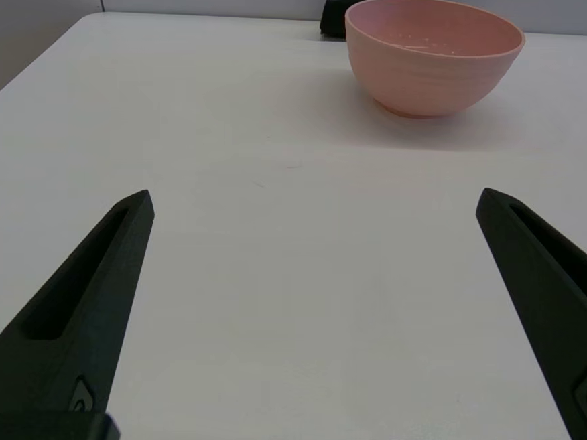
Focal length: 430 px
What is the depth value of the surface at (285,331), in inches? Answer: 8.8 inches
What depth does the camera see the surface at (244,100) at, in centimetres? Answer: 41.0 centimetres
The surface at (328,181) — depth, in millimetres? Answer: 320 millimetres
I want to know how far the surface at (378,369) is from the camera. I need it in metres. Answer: 0.209 metres
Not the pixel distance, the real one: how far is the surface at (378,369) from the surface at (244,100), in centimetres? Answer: 28.8 centimetres
